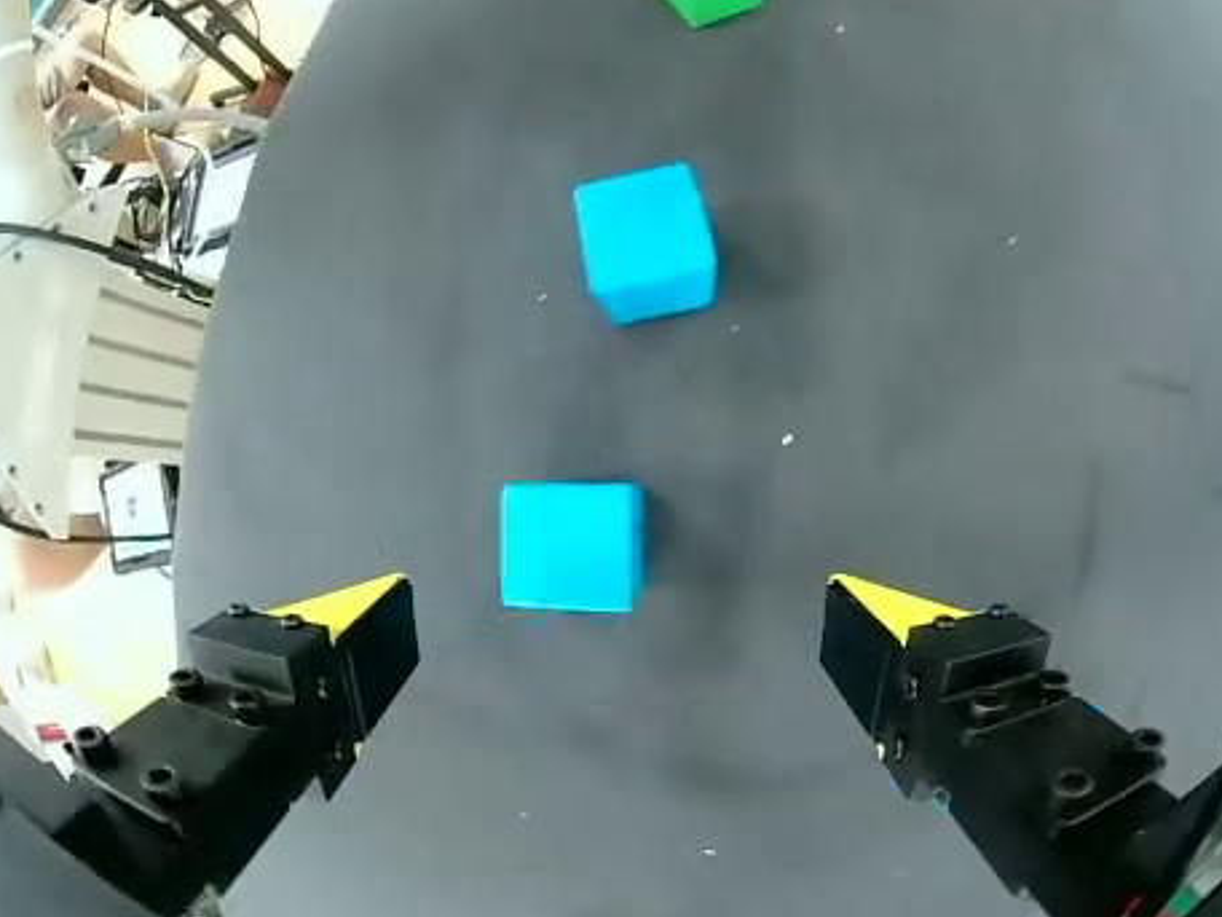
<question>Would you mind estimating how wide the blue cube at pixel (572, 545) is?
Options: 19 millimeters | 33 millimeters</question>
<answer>33 millimeters</answer>
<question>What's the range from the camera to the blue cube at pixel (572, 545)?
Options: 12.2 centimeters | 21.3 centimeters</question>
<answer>12.2 centimeters</answer>
